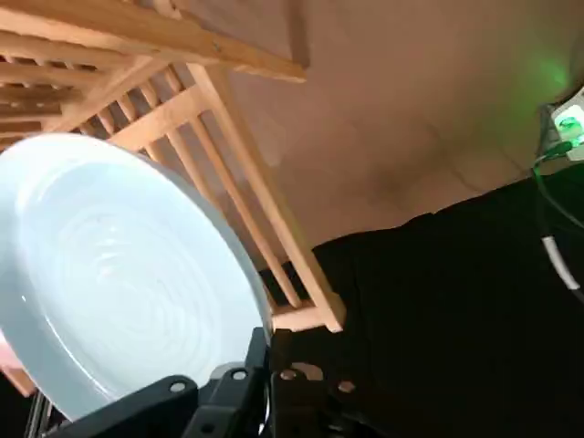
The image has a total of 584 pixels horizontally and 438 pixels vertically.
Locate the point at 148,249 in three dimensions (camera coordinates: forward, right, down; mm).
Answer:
(158, -65, 13)

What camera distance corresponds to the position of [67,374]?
192 mm

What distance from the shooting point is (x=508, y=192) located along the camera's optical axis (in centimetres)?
62.9

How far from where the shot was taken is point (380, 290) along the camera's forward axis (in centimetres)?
68.7

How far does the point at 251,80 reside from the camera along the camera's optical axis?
391 millimetres

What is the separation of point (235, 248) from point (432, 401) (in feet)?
1.806

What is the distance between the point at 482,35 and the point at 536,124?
21.0cm

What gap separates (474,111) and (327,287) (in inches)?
14.11

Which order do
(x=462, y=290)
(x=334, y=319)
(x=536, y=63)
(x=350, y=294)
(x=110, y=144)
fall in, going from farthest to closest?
(x=350, y=294)
(x=462, y=290)
(x=536, y=63)
(x=334, y=319)
(x=110, y=144)

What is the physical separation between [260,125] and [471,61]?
0.258 metres

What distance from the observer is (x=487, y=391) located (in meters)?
0.516

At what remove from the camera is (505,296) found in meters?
0.562

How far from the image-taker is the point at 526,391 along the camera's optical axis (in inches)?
19.46

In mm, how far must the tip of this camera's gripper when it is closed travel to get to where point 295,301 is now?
118

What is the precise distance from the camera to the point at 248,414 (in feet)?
0.325

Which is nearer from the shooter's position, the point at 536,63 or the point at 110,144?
the point at 110,144

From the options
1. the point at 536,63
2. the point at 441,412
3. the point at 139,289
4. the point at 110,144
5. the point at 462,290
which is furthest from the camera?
the point at 462,290

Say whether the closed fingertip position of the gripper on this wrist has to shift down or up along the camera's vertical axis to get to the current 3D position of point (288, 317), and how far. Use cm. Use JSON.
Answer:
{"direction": "down", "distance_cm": 2.1}

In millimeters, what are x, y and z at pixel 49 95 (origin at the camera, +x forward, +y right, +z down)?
(211, -147, -76)

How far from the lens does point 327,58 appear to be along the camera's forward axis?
378mm

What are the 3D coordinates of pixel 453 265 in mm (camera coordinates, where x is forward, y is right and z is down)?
(629, 287, 80)

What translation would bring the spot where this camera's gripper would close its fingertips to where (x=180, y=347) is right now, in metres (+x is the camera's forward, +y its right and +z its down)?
(0.017, -0.047, 0.008)

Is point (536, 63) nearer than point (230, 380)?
No

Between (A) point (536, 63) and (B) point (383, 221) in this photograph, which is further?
(B) point (383, 221)

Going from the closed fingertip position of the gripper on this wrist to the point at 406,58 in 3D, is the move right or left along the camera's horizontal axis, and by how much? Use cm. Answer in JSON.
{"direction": "right", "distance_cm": 13.4}

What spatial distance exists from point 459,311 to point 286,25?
0.512 meters

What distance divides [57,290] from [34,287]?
0.013 meters
